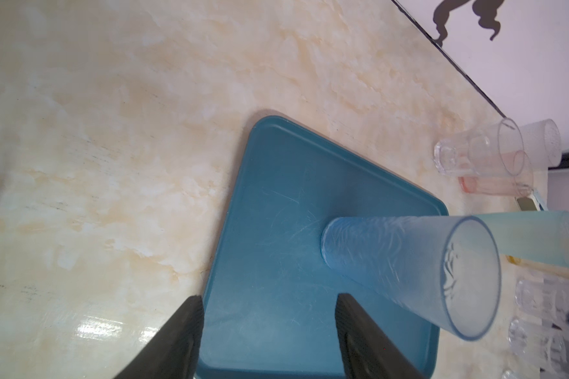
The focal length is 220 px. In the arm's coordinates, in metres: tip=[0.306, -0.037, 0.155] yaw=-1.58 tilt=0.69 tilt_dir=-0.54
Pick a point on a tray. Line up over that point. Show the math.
Tray: at (273, 175)
Going straight down, the gripper lands at: (211, 253)
Gap right in the picture ≈ 0.068 m
Gap up in the picture ≈ 0.080 m
Picture right, in the arm's axes = (cos(yaw), sin(yaw)) = (cos(-1.58), sin(-1.58)) = (-0.009, -1.000)
Picture up, in the arm's axes = (-sin(yaw), cos(yaw)) = (1.000, -0.009)
Move = gap right × picture right + gap up × picture up = 0.068 × (-0.009, -1.000) + 0.080 × (1.000, -0.009) = (0.079, -0.069) m
Target = tip + move = (0.306, -0.037) + (0.079, -0.069) = (0.385, -0.106) m
Length of the move = √(0.079² + (-0.069)²) = 0.105 m
Lined up already (within 0.02 m)? 0.105 ≥ 0.02, so no
